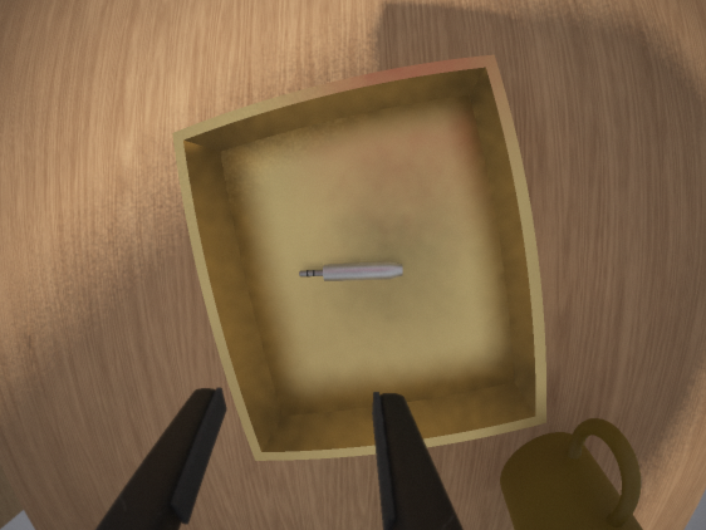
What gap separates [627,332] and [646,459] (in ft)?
0.40

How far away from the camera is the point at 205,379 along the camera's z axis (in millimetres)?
227

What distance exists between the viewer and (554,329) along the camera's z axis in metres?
0.20

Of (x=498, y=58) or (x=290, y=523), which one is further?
(x=290, y=523)

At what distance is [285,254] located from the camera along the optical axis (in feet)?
0.67

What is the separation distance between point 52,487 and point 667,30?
0.74 metres

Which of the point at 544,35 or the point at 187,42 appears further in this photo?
the point at 187,42

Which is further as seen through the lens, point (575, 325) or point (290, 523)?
point (290, 523)

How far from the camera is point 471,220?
0.19 m

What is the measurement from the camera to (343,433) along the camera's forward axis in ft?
0.61

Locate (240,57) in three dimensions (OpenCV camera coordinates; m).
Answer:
(-0.068, -0.127, 0.195)

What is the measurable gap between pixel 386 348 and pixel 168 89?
0.21 metres

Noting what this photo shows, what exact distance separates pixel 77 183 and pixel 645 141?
1.290 feet

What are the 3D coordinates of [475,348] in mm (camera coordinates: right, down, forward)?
(70, 48, 200)

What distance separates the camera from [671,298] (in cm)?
18.2

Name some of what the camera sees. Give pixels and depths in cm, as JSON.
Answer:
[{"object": "plug", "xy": [357, 271], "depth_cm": 19.2}, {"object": "tray", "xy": [369, 200], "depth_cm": 19.5}, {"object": "mug", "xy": [575, 502], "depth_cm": 13.9}]

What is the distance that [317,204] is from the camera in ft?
0.65

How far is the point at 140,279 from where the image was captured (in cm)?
22.2
